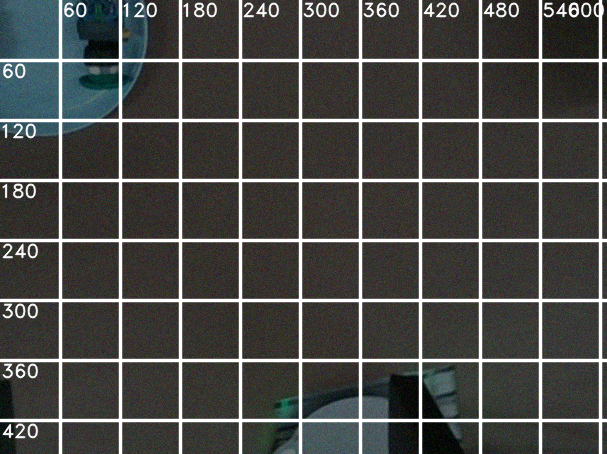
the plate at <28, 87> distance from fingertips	0.411 m
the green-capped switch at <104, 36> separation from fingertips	0.357 m
